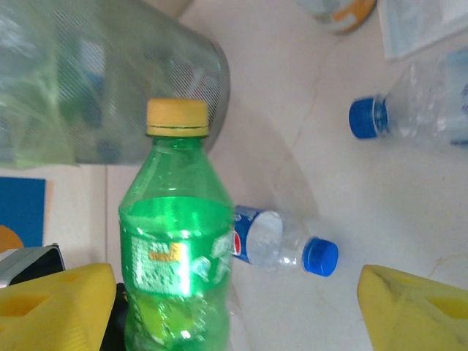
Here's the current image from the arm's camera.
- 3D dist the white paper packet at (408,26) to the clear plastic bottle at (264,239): 214 mm
